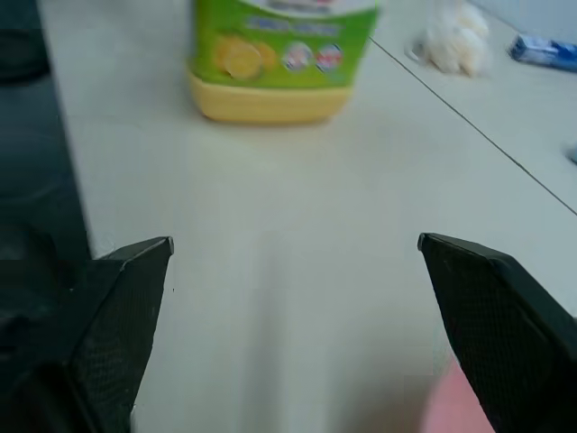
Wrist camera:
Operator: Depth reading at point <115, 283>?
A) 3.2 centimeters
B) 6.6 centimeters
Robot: B
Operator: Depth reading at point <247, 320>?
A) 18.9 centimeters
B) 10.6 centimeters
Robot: A
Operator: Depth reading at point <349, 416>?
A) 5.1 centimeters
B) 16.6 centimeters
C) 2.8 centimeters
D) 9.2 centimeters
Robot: B
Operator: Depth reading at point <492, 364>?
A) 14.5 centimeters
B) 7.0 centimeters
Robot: B
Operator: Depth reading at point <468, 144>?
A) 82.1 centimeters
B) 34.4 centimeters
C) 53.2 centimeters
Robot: B
